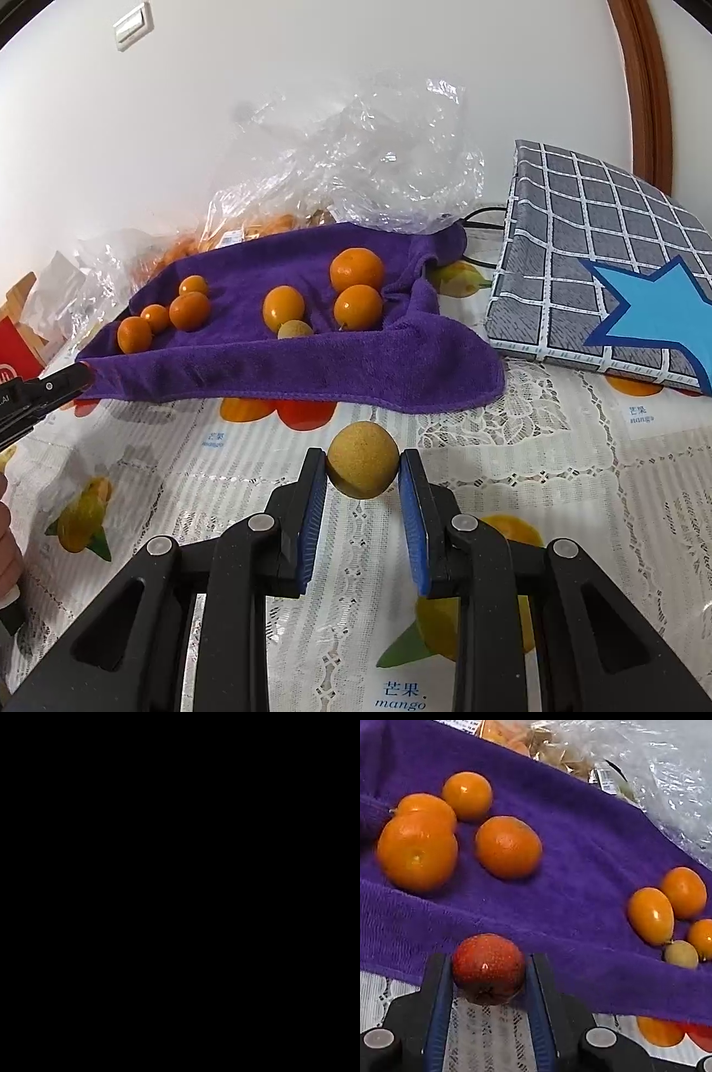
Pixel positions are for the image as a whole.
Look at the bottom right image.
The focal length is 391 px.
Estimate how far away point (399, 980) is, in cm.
16.1
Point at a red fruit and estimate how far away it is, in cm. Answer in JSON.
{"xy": [489, 969], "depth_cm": 11.6}
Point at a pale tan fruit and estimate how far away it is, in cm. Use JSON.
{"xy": [682, 953], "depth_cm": 23.3}
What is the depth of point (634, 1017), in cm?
20.2
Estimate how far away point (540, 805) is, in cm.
34.0
